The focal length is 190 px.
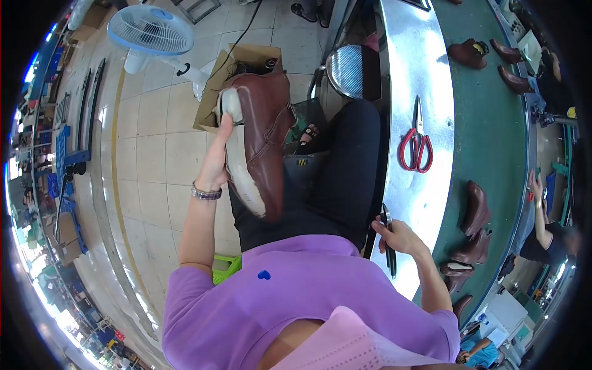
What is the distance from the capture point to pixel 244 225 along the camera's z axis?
0.46m

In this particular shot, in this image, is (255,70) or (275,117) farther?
(255,70)

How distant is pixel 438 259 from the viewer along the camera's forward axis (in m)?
0.49

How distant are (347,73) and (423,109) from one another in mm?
364

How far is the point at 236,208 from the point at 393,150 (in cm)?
42.8

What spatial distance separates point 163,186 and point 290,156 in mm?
1251

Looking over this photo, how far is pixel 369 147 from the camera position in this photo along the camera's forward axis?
1.450 ft

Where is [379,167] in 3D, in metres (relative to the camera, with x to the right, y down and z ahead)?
(0.204, -0.049, 0.437)

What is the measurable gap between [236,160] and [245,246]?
262 mm

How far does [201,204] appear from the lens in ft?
0.99

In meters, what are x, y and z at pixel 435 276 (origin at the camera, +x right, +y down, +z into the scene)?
(0.274, 0.177, 0.267)

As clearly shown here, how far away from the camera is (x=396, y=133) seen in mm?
404

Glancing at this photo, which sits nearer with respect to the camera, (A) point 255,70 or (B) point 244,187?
(B) point 244,187

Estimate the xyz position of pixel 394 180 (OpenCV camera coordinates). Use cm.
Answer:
(24.1, -1.5, 42.6)

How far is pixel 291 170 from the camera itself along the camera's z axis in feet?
1.74

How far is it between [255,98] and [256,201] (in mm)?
159

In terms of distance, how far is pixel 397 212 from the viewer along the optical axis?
1.438 feet

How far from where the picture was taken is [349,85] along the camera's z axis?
0.64m

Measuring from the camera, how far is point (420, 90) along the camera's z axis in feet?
1.23

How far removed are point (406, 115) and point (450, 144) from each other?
6.64 inches
